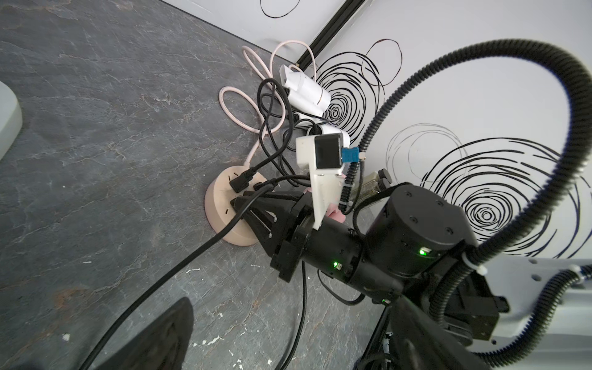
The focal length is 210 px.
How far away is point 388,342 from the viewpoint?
0.40 metres

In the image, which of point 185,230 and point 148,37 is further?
point 148,37

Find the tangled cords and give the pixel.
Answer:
(272, 105)

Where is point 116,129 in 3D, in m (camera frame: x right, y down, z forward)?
(-0.211, -0.064, 0.247)

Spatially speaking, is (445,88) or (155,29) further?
(445,88)

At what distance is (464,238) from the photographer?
0.16 m

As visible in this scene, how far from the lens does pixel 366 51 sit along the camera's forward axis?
0.64 meters

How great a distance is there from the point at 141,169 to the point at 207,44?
0.32m

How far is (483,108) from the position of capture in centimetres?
49.6

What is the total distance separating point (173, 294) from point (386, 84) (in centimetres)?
69.1

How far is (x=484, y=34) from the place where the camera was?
47.9cm

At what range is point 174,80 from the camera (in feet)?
1.10

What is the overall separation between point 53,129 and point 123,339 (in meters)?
0.20

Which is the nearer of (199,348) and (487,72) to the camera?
(199,348)

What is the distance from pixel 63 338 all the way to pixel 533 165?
2.582 feet

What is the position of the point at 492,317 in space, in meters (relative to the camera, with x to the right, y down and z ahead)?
(0.175, 0.107, 0.182)

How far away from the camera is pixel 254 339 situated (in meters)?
0.25

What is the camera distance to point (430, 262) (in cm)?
17.0
